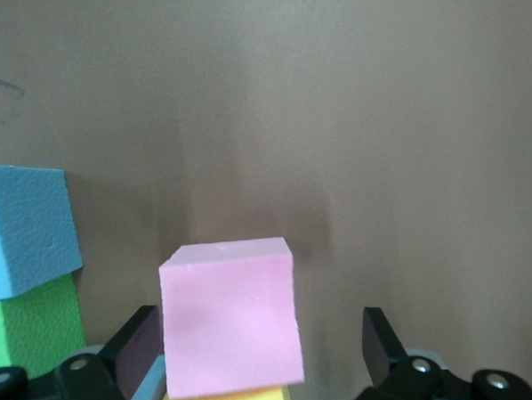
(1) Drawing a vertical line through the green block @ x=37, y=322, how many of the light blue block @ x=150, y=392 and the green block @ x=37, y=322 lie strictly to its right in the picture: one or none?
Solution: one
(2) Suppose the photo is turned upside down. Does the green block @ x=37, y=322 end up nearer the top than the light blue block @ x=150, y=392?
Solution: no
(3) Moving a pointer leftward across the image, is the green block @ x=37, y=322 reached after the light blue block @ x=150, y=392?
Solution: yes
